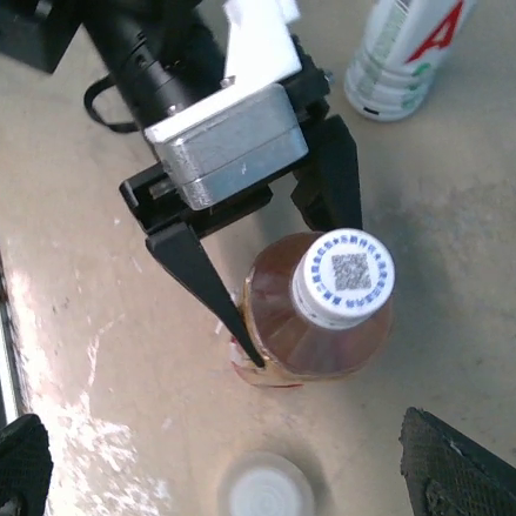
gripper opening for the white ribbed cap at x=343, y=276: 2.8 centimeters
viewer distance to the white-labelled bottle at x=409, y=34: 29.7 centimeters
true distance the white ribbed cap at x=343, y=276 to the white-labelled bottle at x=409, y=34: 23.5 centimeters
